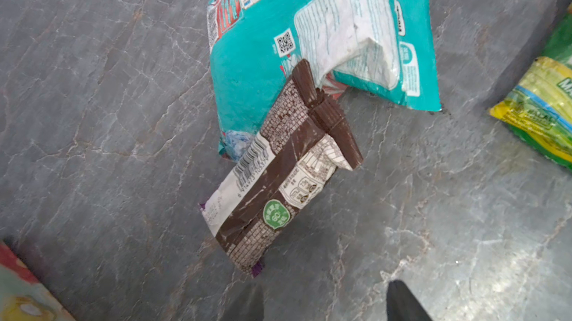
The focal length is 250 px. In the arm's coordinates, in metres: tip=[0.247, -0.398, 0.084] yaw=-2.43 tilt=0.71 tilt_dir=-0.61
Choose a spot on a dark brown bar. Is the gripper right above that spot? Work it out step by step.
Dark brown bar: at (280, 176)
Where the gripper would land: (340, 265)
Error right in the image: about -0.026 m
Error up in the image: about 0.048 m
Image right, in the arm's axes = (cos(yaw), sin(yaw)) = (cos(-2.43), sin(-2.43)) = (-0.757, -0.653)
Image up, in the arm's axes = (-sin(yaw), cos(yaw)) = (0.653, -0.757)
Move = error right * image right + error up * image up = -0.026 * (-0.757, -0.653) + 0.048 * (0.653, -0.757) = (0.051, -0.019) m
Target = tip + move = (0.247, -0.398) + (0.051, -0.019) = (0.298, -0.417) m
Length of the move = sqrt(0.051^2 + (-0.019)^2) = 0.054 m
Lined up (within 0.02 m)? 0.054 >= 0.02, so no
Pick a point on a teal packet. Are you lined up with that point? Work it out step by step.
Teal packet: at (318, 47)
Where the gripper would land: (340, 265)
Error right in the image: about -0.003 m
Error up in the image: about 0.112 m
Image right, in the arm's axes = (cos(yaw), sin(yaw)) = (cos(-2.43), sin(-2.43)) = (-0.757, -0.653)
Image up, in the arm's axes = (-sin(yaw), cos(yaw)) = (0.653, -0.757)
Move = error right * image right + error up * image up = -0.003 * (-0.757, -0.653) + 0.112 * (0.653, -0.757) = (0.075, -0.083) m
Target = tip + move = (0.247, -0.398) + (0.075, -0.083) = (0.322, -0.481) m
Length of the move = sqrt(0.075^2 + (-0.083)^2) = 0.112 m
Lined up (within 0.02 m)? 0.112 >= 0.02, so no
